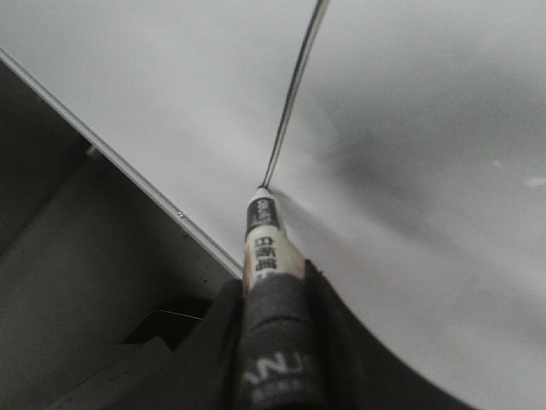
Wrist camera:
Looking through the camera, the surface at 511,195 is about 11.4 cm away.
Measured in 3D, the distance from the surface at 541,20 to the surface at 87,319 is 108.5 cm.
In this image, the depth of the surface at 354,137 is roughly 14.0 cm.
The distance from the camera to the surface at 109,199 comes out to 106.5 cm.
The estimated distance from the surface at 457,191 to the surface at 354,137 is 3.6 cm.
In the depth comparison of the surface at 457,191 and the surface at 541,20, the closer one is the surface at 541,20.
